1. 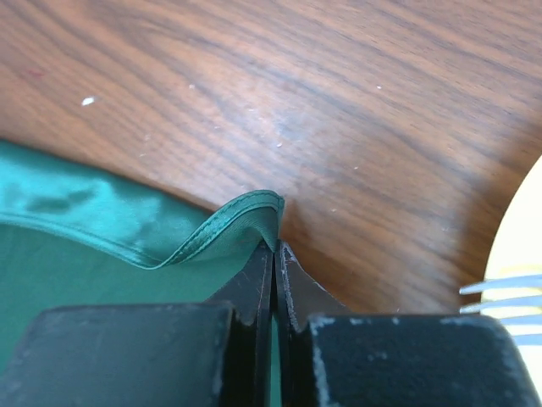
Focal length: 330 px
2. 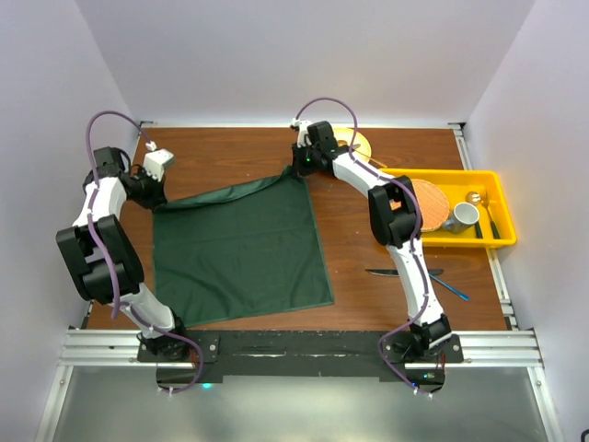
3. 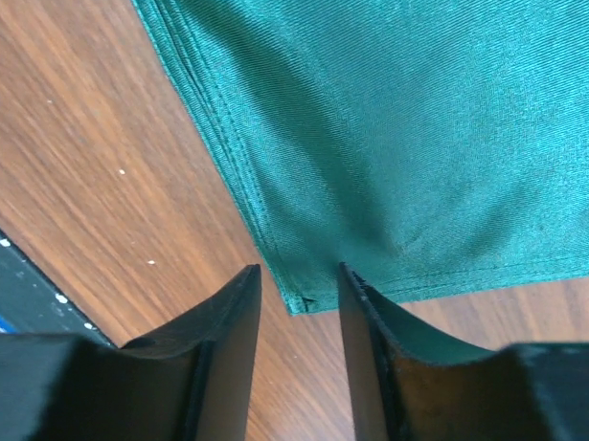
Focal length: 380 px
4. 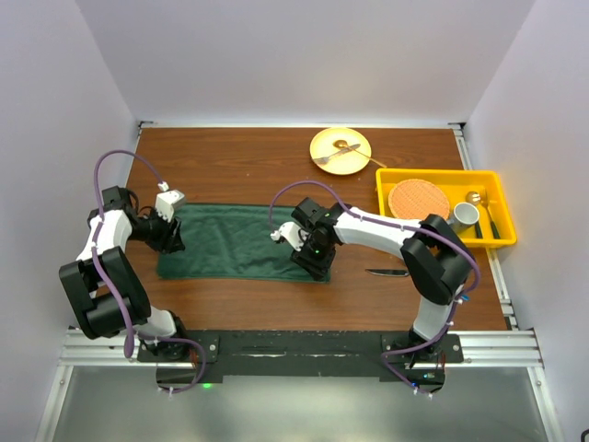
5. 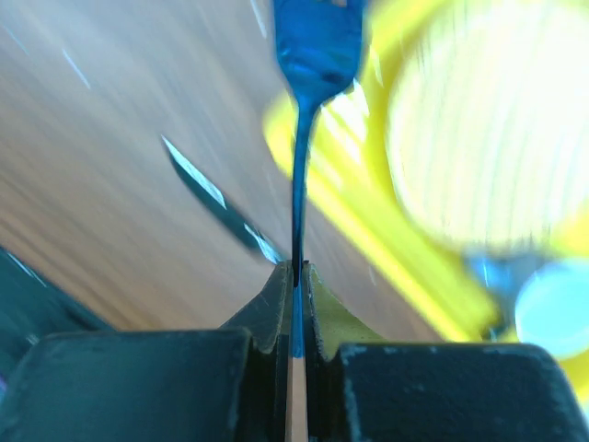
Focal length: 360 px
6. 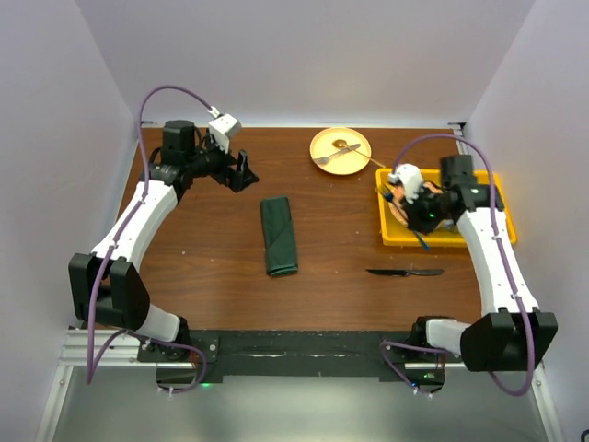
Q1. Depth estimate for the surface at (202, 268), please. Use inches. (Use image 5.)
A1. 12.8 inches

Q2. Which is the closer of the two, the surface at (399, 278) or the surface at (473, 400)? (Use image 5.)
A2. The surface at (473, 400)

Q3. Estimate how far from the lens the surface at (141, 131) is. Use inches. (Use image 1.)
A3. 7.1 inches

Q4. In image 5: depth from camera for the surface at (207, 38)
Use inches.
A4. 10.4 inches

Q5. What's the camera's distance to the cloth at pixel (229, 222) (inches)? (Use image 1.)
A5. 6.1 inches

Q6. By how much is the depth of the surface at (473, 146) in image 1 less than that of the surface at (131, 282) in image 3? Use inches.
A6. 2.4 inches

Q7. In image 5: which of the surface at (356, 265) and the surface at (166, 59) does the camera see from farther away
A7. The surface at (356, 265)

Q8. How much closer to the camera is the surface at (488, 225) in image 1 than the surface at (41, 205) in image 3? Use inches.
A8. 1.5 inches

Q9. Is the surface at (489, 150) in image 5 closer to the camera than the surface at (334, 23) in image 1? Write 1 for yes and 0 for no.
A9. 0

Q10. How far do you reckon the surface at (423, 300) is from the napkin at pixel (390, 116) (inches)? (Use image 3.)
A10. 3.3 inches

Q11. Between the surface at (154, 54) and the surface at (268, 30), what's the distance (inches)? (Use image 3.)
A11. 1.6 inches

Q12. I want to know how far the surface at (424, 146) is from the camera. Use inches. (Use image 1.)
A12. 5.5 inches

